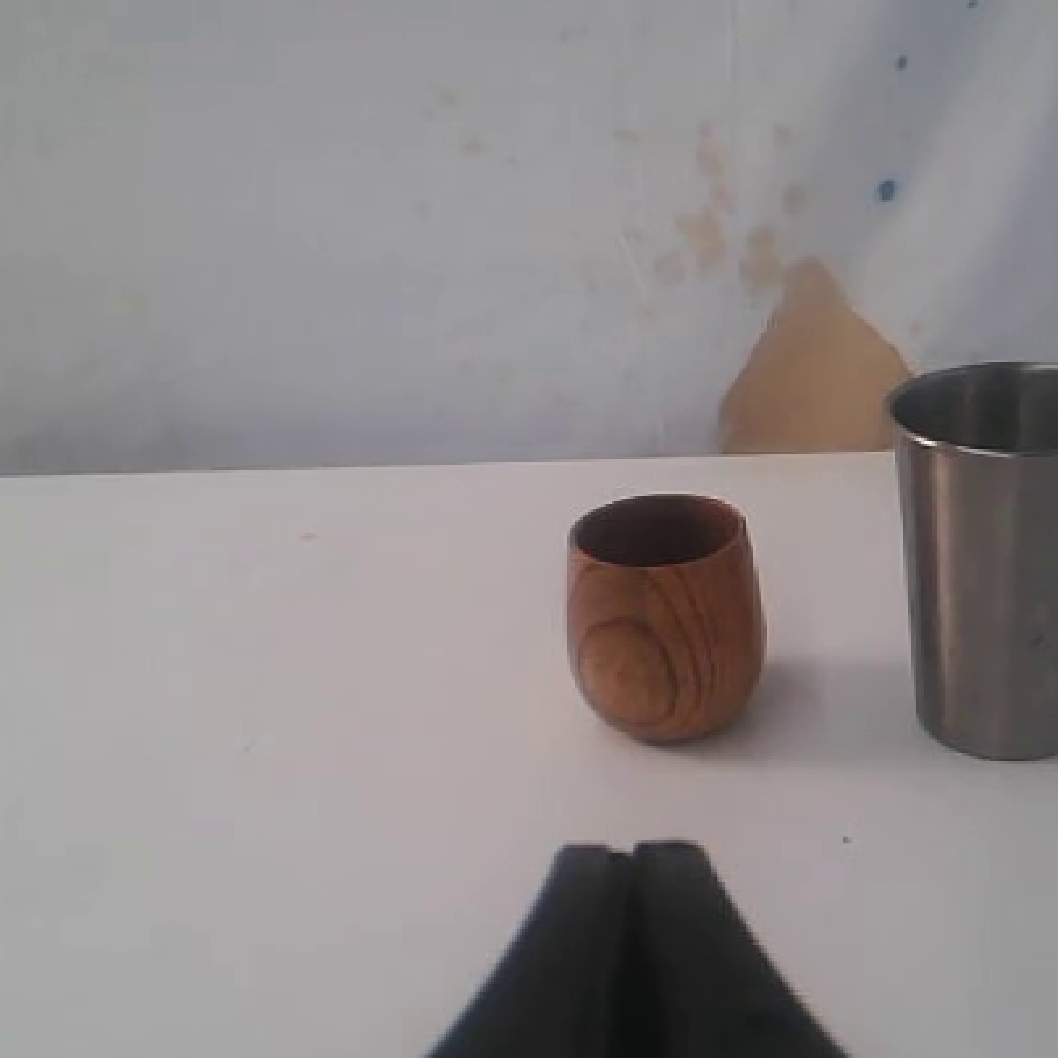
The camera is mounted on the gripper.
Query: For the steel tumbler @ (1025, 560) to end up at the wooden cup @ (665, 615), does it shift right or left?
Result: Left.
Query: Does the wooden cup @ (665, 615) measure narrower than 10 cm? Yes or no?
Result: Yes.
